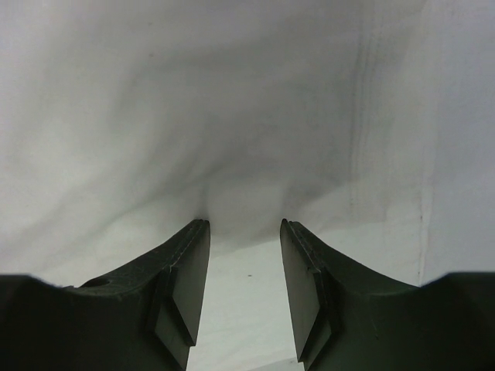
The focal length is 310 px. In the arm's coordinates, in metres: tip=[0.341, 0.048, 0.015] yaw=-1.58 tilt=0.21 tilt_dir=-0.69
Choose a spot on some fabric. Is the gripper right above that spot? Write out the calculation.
Fabric: pixel (337, 116)
Going straight down, the gripper lands at: (238, 211)
Offset right in the picture ≈ 0.043 m
Offset up in the picture ≈ 0.050 m
Picture right, in the arm's axes = (cos(yaw), sin(yaw)) = (cos(-1.58), sin(-1.58)) = (-0.009, -1.000)
Picture up, in the arm's axes = (-sin(yaw), cos(yaw)) = (1.000, -0.009)
Move = offset right × picture right + offset up × picture up = 0.043 × (-0.009, -1.000) + 0.050 × (1.000, -0.009) = (0.050, -0.043) m
Target = tip + move = (0.341, 0.048) + (0.050, -0.043) = (0.391, 0.005) m
Distance to move = √(0.050² + (-0.043)²) = 0.066 m
Lined up (within 0.02 m)? 0.066 ≥ 0.02, so no
